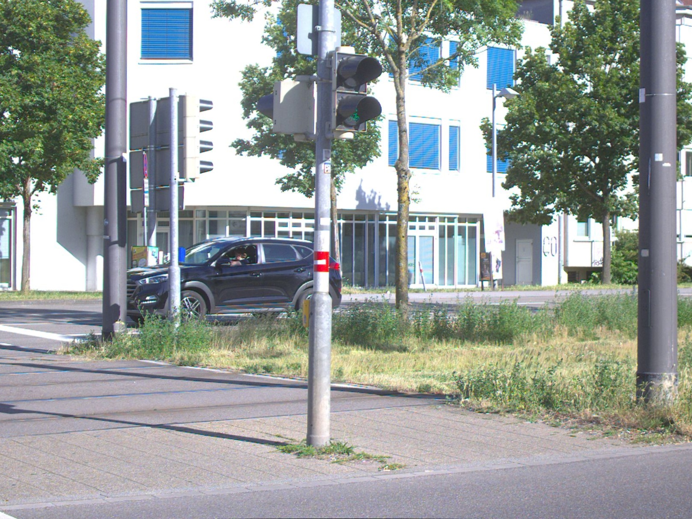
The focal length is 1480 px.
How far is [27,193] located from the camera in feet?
144

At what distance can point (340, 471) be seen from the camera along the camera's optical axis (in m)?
9.81

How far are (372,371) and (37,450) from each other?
654 centimetres

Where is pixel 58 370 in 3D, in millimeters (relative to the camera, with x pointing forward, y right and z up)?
(17097, -3321, -1274)

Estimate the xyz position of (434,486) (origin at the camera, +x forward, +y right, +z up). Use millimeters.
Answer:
(9241, 550, -1407)

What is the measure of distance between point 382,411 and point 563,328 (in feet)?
32.8

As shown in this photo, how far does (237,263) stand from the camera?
26.6m

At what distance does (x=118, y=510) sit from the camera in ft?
27.3

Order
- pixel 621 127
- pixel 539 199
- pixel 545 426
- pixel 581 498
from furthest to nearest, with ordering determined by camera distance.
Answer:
pixel 539 199
pixel 621 127
pixel 545 426
pixel 581 498

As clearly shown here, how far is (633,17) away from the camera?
46580 mm

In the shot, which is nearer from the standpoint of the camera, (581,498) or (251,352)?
(581,498)

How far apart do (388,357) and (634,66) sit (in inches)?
1293

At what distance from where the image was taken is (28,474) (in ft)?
31.1

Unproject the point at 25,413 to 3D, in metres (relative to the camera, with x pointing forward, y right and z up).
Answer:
(12.55, -2.71, -1.30)

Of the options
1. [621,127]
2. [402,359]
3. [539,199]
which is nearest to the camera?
[402,359]

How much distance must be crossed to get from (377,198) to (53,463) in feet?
147

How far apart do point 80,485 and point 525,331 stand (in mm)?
13430

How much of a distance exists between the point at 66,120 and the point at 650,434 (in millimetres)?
27533

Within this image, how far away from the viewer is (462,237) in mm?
58053

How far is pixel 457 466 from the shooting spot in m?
10.1

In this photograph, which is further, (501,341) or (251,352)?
(501,341)

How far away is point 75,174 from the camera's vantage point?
143ft
